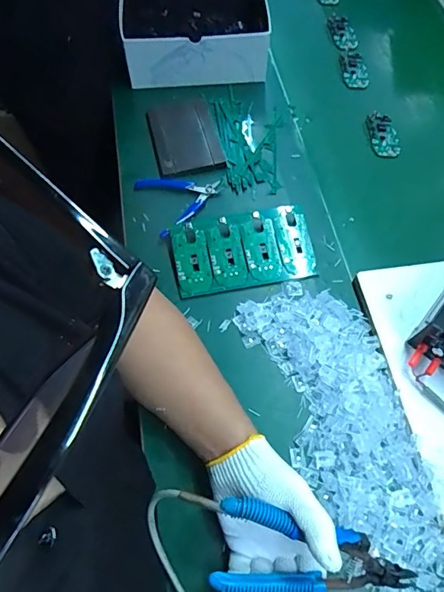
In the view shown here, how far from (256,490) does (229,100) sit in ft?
1.908

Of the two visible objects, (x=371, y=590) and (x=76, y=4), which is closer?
(x=371, y=590)

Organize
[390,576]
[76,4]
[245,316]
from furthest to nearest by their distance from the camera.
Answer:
[76,4] > [245,316] > [390,576]

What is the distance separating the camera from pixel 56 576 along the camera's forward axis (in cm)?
26.3

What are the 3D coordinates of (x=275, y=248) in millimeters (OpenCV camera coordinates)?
(71, -64, 586)

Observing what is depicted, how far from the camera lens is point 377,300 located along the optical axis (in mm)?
566

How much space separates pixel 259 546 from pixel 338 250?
0.376 meters

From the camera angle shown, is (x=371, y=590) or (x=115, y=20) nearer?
(x=371, y=590)

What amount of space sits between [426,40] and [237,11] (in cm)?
37.5

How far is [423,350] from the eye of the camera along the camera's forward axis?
0.514 meters

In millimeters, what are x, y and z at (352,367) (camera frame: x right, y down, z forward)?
(152, 83, 515)

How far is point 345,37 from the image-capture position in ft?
2.554

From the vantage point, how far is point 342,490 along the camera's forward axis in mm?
462

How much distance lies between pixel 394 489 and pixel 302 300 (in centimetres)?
23.5

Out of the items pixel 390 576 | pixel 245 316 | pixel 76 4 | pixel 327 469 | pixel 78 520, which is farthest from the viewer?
pixel 76 4

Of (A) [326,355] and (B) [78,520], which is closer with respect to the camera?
(B) [78,520]

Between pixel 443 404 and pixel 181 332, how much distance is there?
1.014 ft

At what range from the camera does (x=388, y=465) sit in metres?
0.480

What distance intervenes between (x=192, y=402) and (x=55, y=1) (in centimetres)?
60.0

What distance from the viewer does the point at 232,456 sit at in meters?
0.425

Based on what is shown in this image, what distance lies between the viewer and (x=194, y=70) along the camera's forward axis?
0.714 meters

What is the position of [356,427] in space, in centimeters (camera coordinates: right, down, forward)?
(14.9, 14.5, 48.8)

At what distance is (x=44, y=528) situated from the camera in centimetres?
26.6
